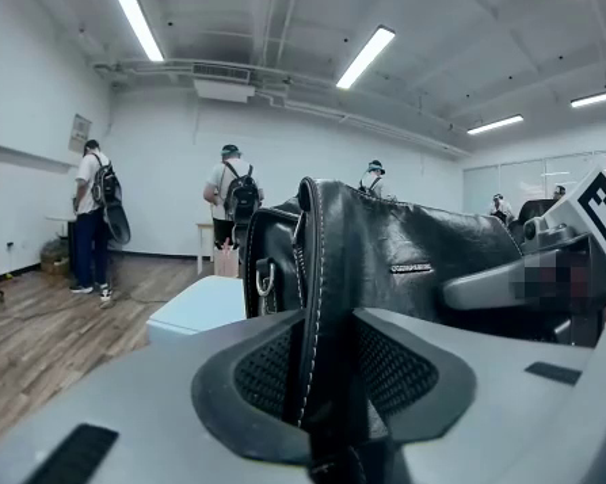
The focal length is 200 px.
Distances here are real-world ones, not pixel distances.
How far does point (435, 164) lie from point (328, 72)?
142.68 inches

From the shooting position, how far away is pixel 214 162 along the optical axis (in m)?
3.437

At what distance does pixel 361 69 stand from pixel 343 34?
2.895 ft

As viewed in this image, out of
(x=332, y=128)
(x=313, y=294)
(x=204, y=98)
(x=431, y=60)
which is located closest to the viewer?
(x=313, y=294)

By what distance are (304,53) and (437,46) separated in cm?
225.9

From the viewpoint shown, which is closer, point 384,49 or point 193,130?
point 384,49

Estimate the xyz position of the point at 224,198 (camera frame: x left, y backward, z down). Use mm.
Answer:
(751, -1874, -395)

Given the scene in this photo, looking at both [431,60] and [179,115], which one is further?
[179,115]

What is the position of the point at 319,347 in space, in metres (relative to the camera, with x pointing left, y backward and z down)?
(-0.007, -0.093, 0.050)

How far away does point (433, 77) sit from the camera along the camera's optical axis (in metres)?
2.697

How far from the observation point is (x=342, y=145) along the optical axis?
12.779 ft

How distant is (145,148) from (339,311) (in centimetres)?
452.1

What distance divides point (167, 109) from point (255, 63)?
6.143 ft

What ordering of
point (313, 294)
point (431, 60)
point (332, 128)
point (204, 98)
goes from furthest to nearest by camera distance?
point (332, 128)
point (204, 98)
point (431, 60)
point (313, 294)

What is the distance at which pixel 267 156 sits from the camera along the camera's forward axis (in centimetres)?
363.8

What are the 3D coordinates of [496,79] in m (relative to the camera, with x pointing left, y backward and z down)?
(-3.707, -2.106, -3.040)

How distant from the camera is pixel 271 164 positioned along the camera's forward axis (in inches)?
144.95

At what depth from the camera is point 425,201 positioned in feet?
15.059

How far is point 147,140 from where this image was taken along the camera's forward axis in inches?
121.01

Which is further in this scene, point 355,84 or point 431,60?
point 355,84

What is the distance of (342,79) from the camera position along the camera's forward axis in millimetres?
2301

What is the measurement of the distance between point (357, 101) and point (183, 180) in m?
3.831

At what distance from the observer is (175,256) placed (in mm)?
3536
